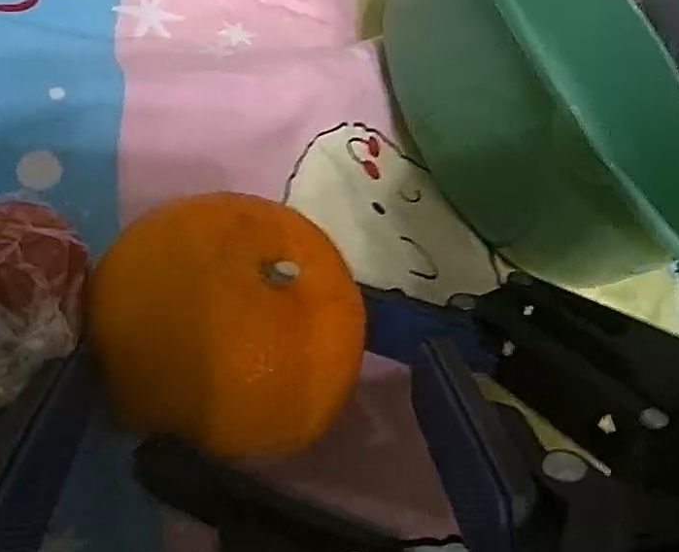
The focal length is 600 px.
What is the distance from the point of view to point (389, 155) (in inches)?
9.22

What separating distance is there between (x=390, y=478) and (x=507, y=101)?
0.404ft

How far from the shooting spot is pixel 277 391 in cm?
11.7

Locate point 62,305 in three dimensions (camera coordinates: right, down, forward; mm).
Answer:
(-57, 7, 115)

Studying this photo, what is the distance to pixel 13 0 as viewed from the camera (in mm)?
152

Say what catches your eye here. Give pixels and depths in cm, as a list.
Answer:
- orange (228, 325): 11.3 cm

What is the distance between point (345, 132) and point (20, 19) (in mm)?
120

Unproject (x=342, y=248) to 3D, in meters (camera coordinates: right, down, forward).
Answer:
(0.001, -0.009, 0.187)

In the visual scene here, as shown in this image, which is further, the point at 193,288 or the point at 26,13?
the point at 26,13

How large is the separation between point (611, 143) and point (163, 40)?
0.894 feet

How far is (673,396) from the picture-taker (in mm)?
135

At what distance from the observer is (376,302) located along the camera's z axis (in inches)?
6.26

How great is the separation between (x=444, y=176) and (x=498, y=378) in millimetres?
93

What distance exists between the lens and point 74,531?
0.12m

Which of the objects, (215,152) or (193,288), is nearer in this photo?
(193,288)

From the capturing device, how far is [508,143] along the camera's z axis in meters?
0.20

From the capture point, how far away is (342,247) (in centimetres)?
18.7

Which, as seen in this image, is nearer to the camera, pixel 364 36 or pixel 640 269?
pixel 640 269
